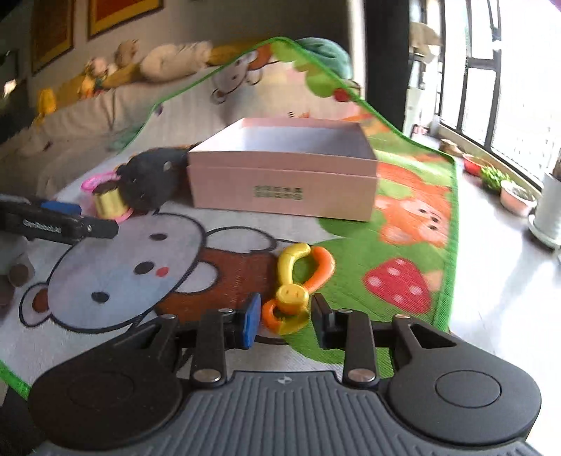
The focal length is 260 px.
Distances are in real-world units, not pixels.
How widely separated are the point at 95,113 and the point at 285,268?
5.884ft

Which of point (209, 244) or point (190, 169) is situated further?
point (190, 169)

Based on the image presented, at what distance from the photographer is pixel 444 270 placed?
201 millimetres

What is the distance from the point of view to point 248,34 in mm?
1128

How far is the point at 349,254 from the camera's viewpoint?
224mm

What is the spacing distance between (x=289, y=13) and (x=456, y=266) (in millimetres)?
1523

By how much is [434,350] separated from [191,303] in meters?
0.163

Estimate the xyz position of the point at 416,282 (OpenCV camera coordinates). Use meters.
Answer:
(0.108, 0.038, 0.192)

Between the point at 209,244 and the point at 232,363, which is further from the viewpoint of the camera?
the point at 209,244

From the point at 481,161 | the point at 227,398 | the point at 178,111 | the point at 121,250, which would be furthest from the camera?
the point at 481,161

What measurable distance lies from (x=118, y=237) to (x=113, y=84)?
159.0 cm

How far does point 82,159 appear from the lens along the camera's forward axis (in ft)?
2.801

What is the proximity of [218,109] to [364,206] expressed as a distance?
2.204 feet

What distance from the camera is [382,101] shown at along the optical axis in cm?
106.5

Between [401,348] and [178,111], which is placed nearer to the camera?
[401,348]

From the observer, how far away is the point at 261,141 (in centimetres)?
41.8

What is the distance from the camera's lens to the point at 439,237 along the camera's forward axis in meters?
0.242

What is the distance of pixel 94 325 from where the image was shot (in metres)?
0.154

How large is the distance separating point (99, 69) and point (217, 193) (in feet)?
5.787

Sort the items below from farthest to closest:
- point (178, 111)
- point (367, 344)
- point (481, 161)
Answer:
point (481, 161)
point (178, 111)
point (367, 344)

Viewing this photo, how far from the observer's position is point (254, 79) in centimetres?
63.5

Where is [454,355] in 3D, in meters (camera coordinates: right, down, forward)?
(0.048, 0.033, 0.056)

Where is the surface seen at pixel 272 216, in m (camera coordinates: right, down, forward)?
(-0.012, -0.022, 0.275)
